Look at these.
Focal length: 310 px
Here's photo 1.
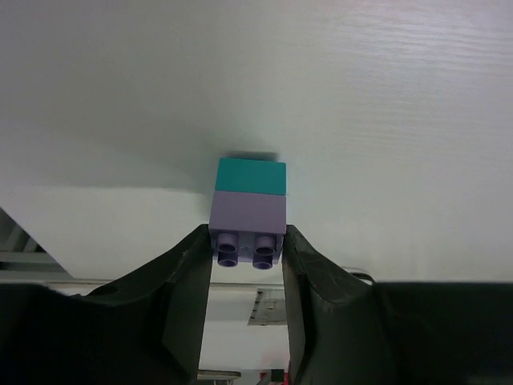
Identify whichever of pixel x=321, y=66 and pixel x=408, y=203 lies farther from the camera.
It's pixel x=408, y=203.

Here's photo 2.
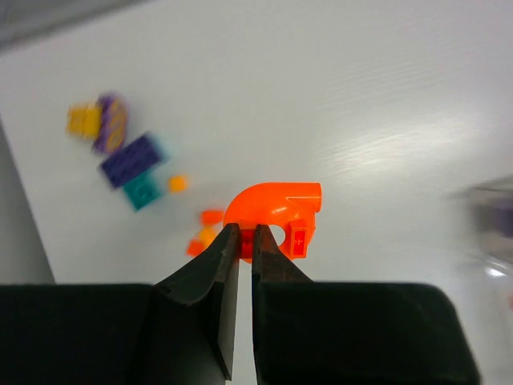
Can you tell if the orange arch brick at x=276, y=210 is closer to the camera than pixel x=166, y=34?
Yes.

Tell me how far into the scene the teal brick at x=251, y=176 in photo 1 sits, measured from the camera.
The depth is 13.9 cm.

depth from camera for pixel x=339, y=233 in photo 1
The camera is 22.0 cm from pixel x=339, y=233 in photo 1.

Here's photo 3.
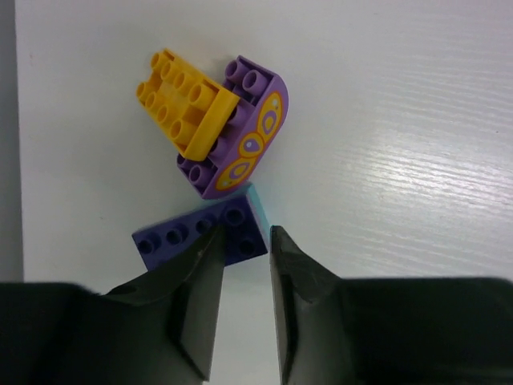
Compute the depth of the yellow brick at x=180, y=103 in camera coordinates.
The yellow brick at x=180, y=103 sits about 13.5 cm away.

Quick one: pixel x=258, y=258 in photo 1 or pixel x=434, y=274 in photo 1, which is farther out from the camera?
Pixel x=434, y=274 in photo 1.

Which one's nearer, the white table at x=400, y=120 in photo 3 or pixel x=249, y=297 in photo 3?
The white table at x=400, y=120 in photo 3.

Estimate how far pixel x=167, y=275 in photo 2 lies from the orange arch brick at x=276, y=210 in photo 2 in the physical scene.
approx 26.7 cm

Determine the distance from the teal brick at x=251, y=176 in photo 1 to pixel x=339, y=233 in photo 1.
I'd say 10.7 cm.

